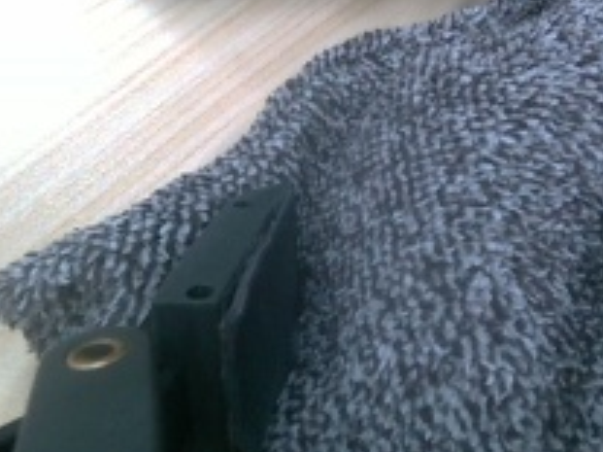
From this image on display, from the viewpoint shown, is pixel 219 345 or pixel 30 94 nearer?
pixel 219 345

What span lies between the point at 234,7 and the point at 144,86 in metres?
0.033

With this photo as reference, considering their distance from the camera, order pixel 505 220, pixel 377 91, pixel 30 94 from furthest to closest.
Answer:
1. pixel 30 94
2. pixel 377 91
3. pixel 505 220

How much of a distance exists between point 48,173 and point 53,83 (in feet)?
0.083

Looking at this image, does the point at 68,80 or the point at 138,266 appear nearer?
the point at 138,266

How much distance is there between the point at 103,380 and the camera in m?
0.065

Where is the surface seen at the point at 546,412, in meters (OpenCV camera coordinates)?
(0.031, 0.023, 0.077)

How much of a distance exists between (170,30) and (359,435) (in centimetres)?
11.6

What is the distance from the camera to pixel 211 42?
0.156 metres

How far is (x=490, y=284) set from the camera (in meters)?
0.084

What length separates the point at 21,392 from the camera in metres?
0.110

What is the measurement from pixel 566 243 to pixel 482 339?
23 millimetres

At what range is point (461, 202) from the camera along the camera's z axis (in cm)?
9.1

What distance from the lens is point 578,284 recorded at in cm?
8.8

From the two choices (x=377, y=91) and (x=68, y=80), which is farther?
(x=68, y=80)

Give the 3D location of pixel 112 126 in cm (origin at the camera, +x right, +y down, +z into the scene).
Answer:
(-4.0, -2.1, 14.2)

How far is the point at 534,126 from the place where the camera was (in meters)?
0.097

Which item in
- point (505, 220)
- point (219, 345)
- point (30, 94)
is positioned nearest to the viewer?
point (219, 345)

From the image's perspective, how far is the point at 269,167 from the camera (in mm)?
104

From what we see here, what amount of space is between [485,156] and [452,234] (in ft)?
0.049

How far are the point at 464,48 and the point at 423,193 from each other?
3.7 centimetres

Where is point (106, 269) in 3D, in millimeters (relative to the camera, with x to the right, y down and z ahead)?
(-26, 6, 93)

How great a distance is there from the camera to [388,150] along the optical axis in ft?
0.334
